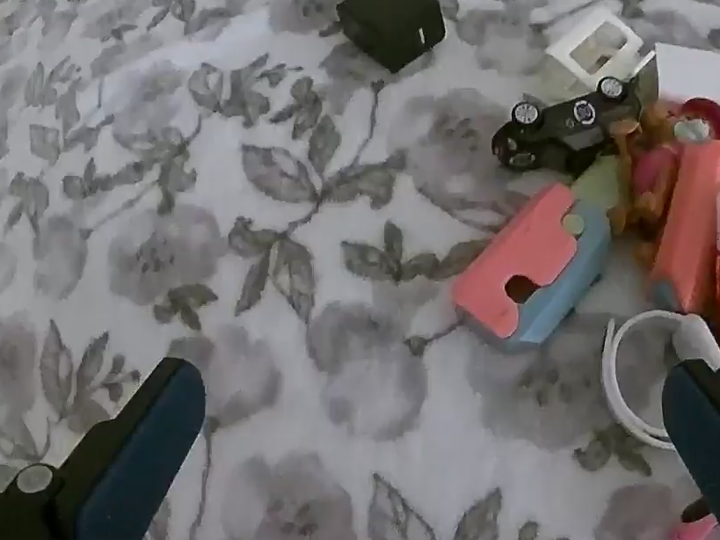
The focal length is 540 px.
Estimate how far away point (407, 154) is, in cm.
26.9
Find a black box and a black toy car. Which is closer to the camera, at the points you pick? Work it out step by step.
Black box: at (391, 23), depth ≈ 27.8 cm
Black toy car: at (563, 138), depth ≈ 23.1 cm
Depths: 23.1 < 27.8
Closer: black toy car
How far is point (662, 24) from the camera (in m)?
0.293
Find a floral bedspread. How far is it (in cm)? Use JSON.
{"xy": [411, 530], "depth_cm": 18.1}
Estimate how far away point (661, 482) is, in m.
0.177
